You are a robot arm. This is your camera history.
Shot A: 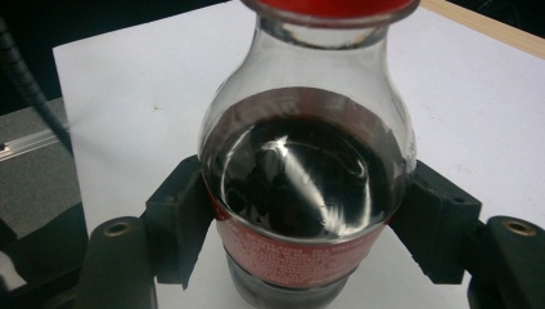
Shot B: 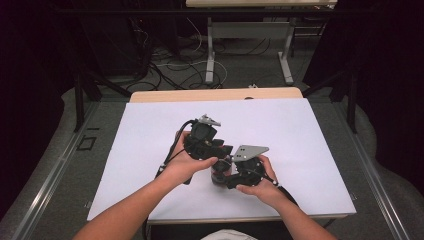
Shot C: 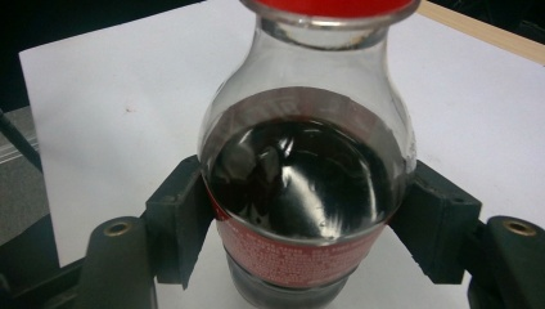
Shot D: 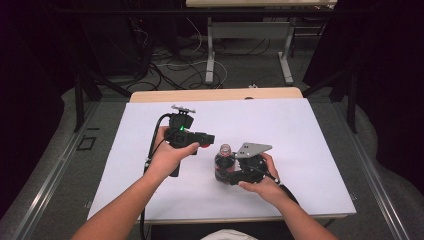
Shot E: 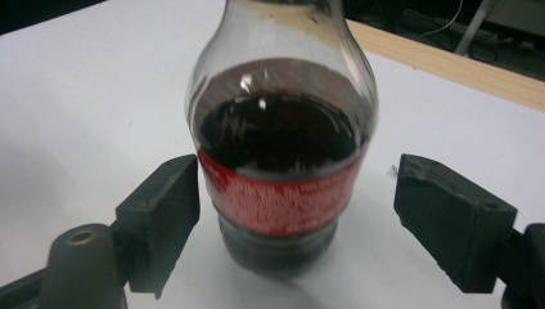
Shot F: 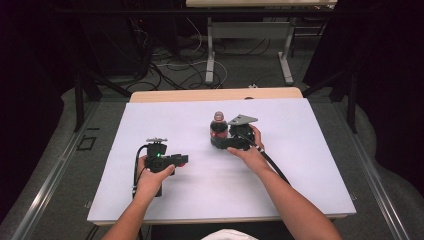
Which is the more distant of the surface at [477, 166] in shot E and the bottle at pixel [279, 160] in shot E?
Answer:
The surface at [477, 166] in shot E.
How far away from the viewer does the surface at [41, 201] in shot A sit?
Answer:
Around 100.0 cm.
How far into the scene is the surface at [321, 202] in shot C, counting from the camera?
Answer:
Around 7.2 cm.
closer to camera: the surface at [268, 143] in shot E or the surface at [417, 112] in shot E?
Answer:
The surface at [268, 143] in shot E.
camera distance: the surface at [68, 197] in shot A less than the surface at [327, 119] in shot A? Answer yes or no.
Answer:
No.
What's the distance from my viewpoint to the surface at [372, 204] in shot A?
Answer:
Around 7.3 cm.
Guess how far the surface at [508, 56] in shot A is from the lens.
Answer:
Around 32.8 cm.
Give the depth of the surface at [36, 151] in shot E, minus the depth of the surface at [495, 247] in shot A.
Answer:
15.3 cm.
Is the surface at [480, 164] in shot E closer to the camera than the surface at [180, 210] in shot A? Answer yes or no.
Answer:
No.
